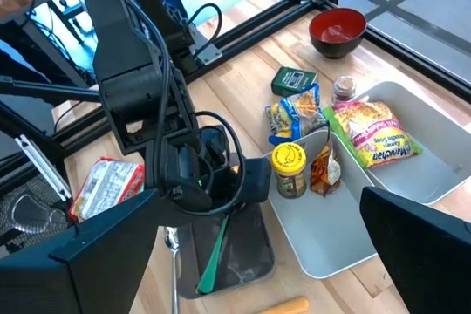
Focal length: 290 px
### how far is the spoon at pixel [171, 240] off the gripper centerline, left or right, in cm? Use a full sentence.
Measured sideways from the fingers, the position of the spoon at pixel [171, 240] is 12.8 cm to the left.

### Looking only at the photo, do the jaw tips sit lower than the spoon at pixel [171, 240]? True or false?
False.

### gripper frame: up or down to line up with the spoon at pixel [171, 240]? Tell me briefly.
Move down.

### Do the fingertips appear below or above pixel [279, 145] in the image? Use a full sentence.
In the image, the fingertips are below pixel [279, 145].

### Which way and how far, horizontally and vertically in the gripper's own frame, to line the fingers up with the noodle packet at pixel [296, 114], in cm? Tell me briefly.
Go 8.4 cm to the right and 5.2 cm down.

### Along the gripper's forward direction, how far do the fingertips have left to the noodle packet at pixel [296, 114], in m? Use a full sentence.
Projected onto the approach axis, the distance from the fingertips to the noodle packet at pixel [296, 114] comes to 0.389 m.

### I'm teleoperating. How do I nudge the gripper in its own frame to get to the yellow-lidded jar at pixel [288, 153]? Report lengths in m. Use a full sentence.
It's 0.056 m to the right, 0.085 m down and 0.282 m forward.

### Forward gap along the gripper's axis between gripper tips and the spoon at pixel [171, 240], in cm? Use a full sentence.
The fingertips would draw level with the spoon at pixel [171, 240] after a forward move of 30.1 cm.

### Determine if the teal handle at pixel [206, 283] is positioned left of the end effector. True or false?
true

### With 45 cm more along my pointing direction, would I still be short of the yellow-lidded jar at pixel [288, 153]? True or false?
false

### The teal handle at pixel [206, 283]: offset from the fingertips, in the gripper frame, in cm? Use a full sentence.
Move 6.5 cm to the left, 28.7 cm down and 24.6 cm forward.

